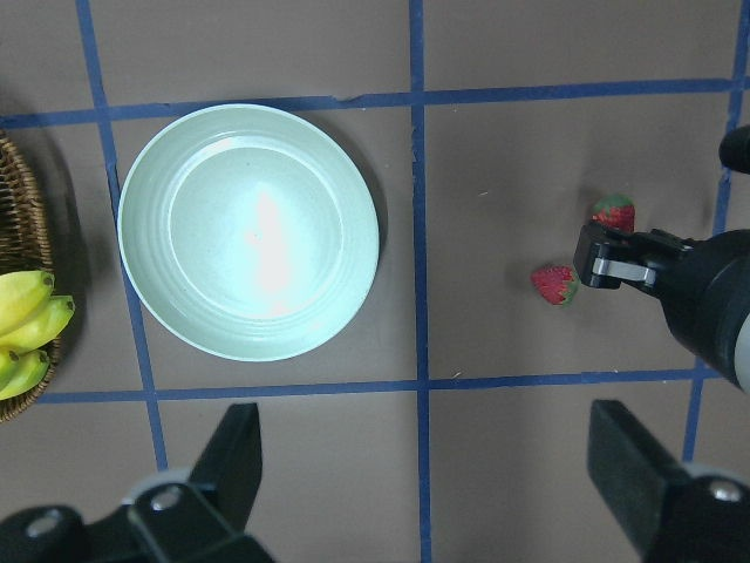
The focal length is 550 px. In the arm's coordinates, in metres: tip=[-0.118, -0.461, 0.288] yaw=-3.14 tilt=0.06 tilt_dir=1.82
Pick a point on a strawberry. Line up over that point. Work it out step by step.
Strawberry: pixel (556, 282)
Spot straight below the gripper: (401, 234)
Offset right in the image ≈ 0.119 m
Offset up in the image ≈ -0.034 m
Image right, in the arm's axes = (cos(yaw), sin(yaw)) = (cos(-3.14), sin(-3.14)) = (-1.000, -0.002)
Image up, in the arm's axes = (-sin(yaw), cos(yaw)) = (0.002, -1.000)
Move = offset right × image right + offset up × image up = 0.119 × (-1.000, -0.002) + (-0.034) × (0.002, -1.000) = (-0.119, 0.034) m
Goal = tip + move = (-0.118, -0.461) + (-0.119, 0.034) = (-0.237, -0.427) m
Length of the move = √((-0.119)² + 0.034²) = 0.124 m
Lined up to begin with (within 0.02 m)? 0.124 ≥ 0.02, so no
